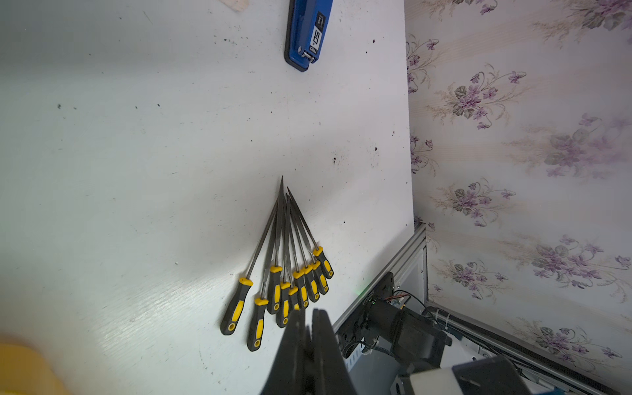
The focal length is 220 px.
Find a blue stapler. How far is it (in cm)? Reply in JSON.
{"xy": [308, 18], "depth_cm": 26.3}
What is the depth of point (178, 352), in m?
0.237
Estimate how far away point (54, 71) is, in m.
0.159
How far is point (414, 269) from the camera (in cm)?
66.1
